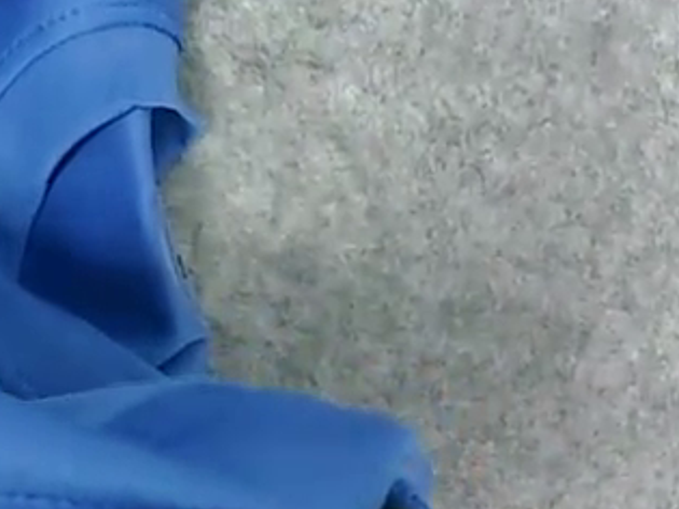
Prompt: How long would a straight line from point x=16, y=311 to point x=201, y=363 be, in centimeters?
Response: 4.4 cm

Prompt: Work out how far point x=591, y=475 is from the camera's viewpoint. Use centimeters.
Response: 28.1 cm

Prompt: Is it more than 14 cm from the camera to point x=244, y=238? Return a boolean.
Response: true

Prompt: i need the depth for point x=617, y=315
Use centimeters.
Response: 28.8 cm

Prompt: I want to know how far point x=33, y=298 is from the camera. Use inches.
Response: 8.6 in

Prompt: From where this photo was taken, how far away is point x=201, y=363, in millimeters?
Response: 237 mm

